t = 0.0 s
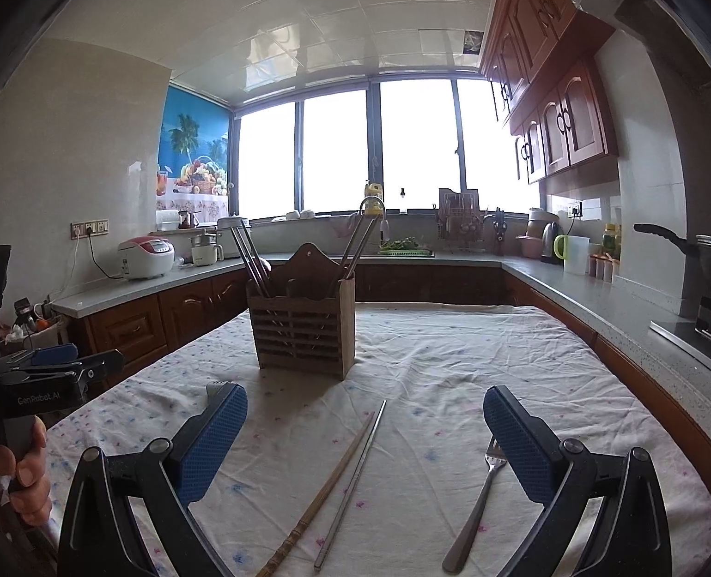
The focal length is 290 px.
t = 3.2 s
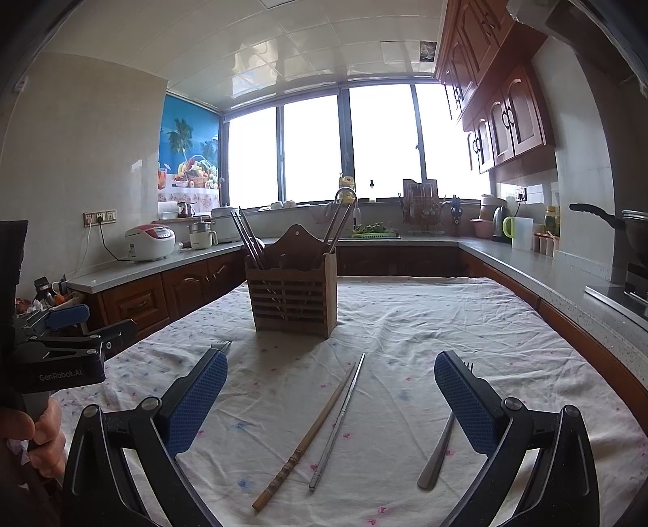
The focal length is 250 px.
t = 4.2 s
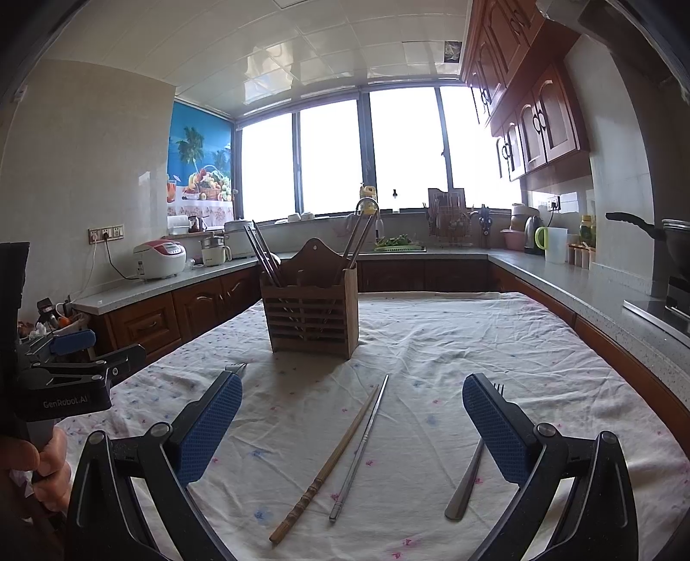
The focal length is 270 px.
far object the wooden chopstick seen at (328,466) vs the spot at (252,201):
the spot at (252,201)
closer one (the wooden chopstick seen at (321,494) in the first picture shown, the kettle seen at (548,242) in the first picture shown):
the wooden chopstick
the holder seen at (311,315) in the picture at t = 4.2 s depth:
0.41 m
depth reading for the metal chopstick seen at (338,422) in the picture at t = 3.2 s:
0.22 m
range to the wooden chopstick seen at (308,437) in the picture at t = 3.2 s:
0.20 m
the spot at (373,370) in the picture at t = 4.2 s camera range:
0.37 m
